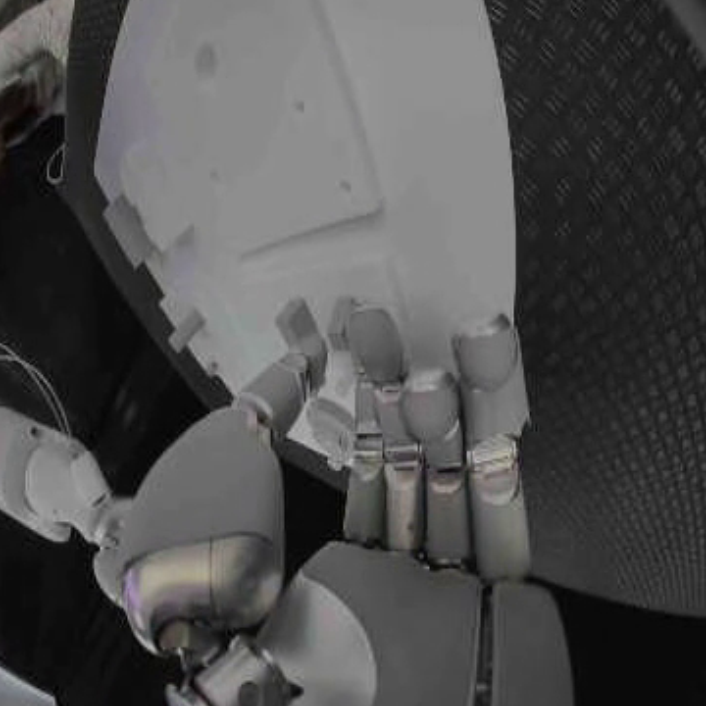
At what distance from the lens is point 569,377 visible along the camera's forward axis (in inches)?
4.02

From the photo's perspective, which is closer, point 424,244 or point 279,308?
point 424,244

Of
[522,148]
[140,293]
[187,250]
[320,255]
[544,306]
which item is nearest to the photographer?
[522,148]

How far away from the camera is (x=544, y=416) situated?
122 millimetres

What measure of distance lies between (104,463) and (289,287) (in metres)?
1.169

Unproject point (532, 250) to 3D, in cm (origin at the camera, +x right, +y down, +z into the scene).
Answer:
(6.9, -3.3, 8.7)

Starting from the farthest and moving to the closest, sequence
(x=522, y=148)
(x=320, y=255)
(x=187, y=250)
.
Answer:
(x=187, y=250), (x=320, y=255), (x=522, y=148)

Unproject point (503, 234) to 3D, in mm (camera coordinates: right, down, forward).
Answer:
(56, -37, 87)

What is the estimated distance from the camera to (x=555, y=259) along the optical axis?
8.3 cm

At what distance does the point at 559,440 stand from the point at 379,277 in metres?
0.127

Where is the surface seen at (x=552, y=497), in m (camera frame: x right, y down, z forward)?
(0.149, 0.080, 0.150)

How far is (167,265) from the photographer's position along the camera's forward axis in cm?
23.7

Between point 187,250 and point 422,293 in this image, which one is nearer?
point 422,293

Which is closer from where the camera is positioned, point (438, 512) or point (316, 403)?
point (438, 512)

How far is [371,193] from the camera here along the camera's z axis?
0.317ft

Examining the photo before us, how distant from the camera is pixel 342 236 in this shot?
0.404 feet

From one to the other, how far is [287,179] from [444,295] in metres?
0.081

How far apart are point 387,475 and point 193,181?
0.182 meters

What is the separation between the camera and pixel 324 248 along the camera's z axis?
0.433ft

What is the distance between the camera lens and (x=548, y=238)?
0.081 m

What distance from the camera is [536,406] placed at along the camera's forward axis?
12.2 centimetres

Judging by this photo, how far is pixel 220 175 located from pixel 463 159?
0.121 metres

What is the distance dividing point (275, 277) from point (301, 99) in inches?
3.34
